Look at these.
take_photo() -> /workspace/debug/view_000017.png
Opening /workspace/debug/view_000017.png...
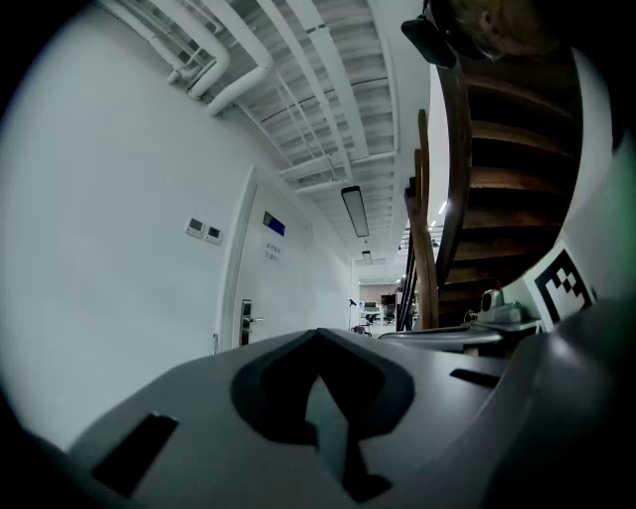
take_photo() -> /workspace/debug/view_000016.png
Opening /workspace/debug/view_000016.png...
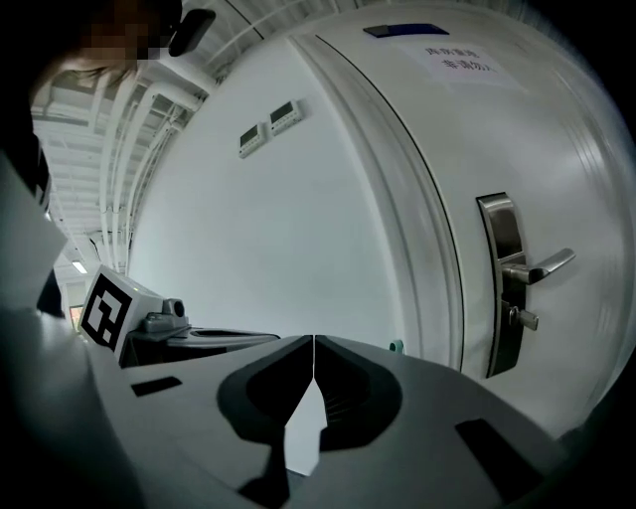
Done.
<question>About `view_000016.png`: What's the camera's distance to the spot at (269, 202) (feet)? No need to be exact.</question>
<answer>1ft.</answer>
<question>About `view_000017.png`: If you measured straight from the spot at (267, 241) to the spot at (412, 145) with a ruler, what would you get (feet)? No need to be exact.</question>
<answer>5ft.</answer>
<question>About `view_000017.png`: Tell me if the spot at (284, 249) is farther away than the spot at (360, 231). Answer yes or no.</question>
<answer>No.</answer>
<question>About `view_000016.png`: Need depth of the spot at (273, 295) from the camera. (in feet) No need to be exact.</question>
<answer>1ft.</answer>
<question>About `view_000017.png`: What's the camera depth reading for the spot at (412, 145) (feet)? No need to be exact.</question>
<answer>3ft.</answer>
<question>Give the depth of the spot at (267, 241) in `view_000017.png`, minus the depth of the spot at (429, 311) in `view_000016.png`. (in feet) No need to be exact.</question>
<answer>3ft.</answer>
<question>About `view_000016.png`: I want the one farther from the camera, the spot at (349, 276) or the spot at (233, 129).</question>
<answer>The spot at (233, 129).</answer>
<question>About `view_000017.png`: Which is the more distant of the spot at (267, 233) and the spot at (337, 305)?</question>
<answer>The spot at (337, 305).</answer>
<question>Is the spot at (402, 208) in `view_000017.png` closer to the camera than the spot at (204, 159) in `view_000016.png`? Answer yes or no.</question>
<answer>No.</answer>
